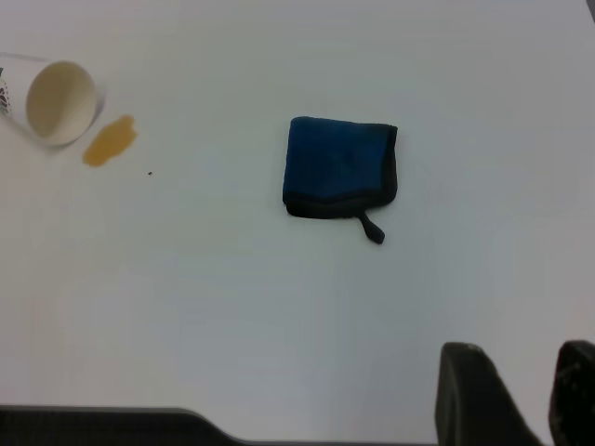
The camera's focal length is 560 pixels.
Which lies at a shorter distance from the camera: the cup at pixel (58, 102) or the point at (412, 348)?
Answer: the point at (412, 348)
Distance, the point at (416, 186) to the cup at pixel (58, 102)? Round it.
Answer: Looks like 40 cm.
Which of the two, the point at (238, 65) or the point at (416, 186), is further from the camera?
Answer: The more distant is the point at (238, 65).
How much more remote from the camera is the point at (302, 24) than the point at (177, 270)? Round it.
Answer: by 18 cm
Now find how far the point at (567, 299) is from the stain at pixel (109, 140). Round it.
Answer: ~49 cm
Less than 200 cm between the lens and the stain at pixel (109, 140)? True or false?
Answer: true
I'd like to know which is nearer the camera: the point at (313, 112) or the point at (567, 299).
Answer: Closer: the point at (567, 299)
